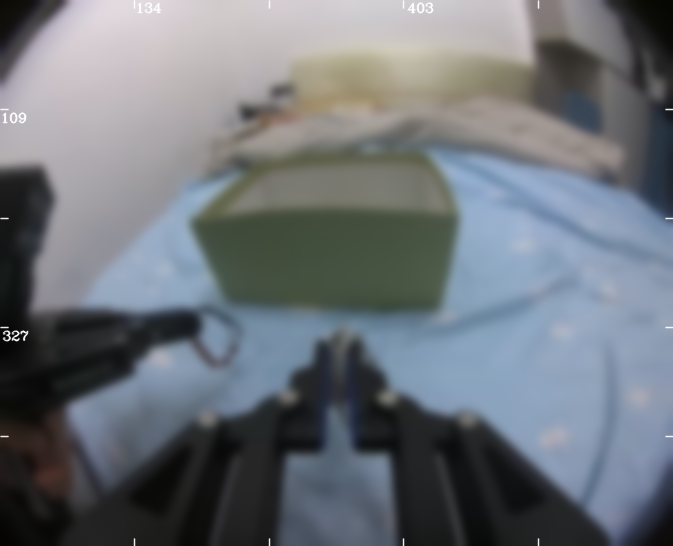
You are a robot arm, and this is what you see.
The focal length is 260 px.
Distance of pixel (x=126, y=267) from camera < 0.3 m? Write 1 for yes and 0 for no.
0
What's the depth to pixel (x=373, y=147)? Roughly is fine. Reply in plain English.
Relative to the camera, pixel (x=373, y=147) sits at a depth of 0.67 m.
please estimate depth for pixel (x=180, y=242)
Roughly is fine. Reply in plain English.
The estimated depth of pixel (x=180, y=242) from the camera is 0.42 m.
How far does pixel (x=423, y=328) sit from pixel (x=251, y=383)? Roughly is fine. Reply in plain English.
The distance of pixel (x=251, y=383) from pixel (x=423, y=328) is about 0.16 m.
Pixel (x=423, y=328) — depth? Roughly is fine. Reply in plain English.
The distance from the camera to pixel (x=423, y=328) is 0.22 m.
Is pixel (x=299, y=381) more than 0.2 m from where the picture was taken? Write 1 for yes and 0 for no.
0
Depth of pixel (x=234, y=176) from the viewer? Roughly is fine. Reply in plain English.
Relative to the camera, pixel (x=234, y=176) sits at a depth of 0.72 m.
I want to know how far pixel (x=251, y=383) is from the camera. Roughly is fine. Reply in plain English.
Along the camera's viewing axis, pixel (x=251, y=383) is 0.21 m out.
